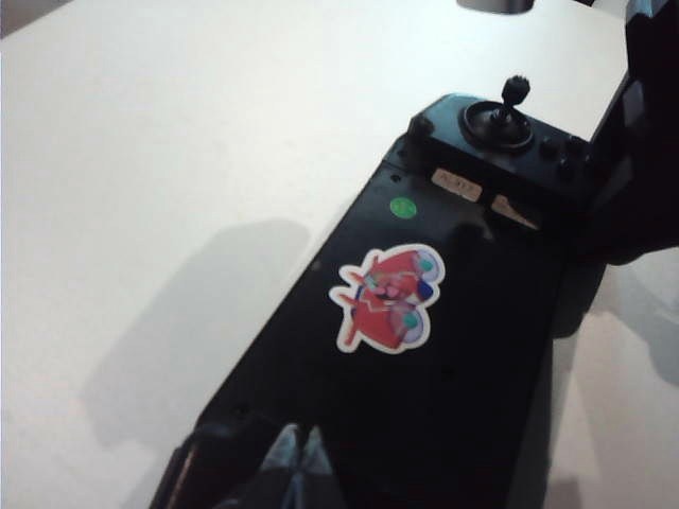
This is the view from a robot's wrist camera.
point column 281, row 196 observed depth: 205 mm
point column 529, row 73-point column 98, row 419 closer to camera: point column 98, row 419
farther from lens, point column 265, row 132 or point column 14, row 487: point column 265, row 132
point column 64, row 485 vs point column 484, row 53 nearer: point column 64, row 485
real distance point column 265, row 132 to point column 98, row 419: 140 mm
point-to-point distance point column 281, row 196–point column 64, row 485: 125 mm
